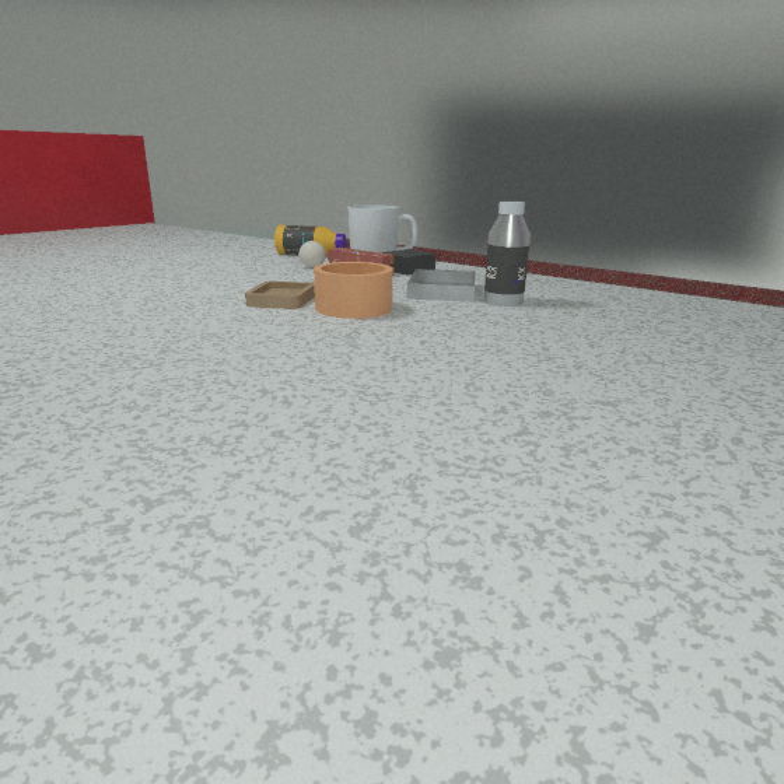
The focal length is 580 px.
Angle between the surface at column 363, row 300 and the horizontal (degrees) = 90
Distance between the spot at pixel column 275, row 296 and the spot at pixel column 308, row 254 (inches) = 10.1
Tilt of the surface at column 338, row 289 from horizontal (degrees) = 90
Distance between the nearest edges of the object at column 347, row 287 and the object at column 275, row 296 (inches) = 0.7
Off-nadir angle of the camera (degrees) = 68
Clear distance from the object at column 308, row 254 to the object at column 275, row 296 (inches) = 6.7
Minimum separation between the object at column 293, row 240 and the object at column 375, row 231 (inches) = 1.2
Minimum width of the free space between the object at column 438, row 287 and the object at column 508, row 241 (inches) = 0.5
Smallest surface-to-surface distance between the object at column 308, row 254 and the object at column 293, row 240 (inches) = 2.8
